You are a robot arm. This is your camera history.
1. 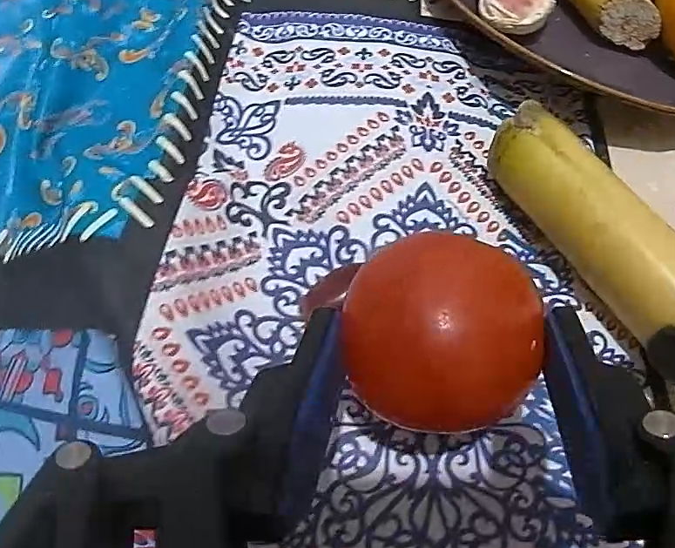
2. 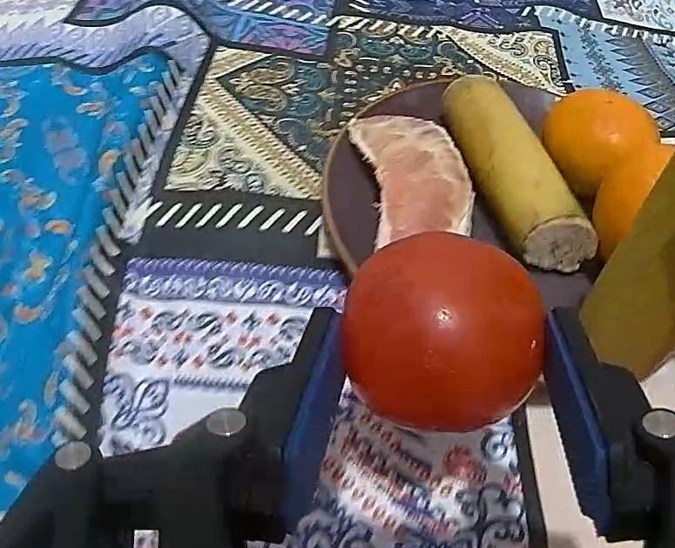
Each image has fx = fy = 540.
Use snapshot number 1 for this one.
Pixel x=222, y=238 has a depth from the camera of 7 inches.
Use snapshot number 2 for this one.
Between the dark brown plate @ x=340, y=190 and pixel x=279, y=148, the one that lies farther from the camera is pixel x=279, y=148.
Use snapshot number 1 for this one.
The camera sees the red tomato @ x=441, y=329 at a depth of 4 inches.
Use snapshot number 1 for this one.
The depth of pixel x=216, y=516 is 3 inches.
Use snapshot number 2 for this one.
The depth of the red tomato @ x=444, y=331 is 4 inches.
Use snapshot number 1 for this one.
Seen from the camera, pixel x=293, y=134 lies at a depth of 8 inches.
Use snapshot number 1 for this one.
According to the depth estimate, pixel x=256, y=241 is 7 inches from the camera.
